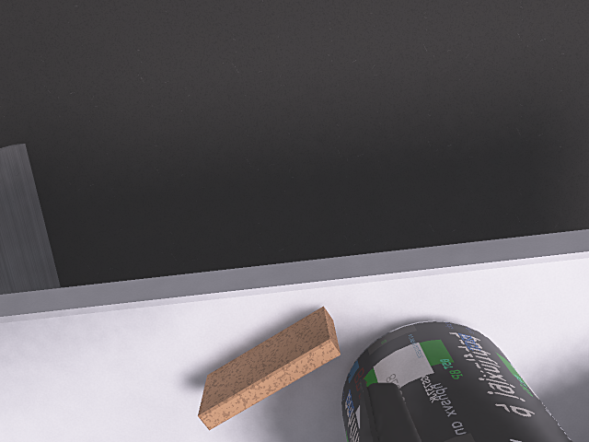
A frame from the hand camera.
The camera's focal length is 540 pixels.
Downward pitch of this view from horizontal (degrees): 74
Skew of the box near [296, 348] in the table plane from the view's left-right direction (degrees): 33
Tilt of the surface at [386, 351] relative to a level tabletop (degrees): 90
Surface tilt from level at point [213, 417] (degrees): 1
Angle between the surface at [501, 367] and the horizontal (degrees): 90
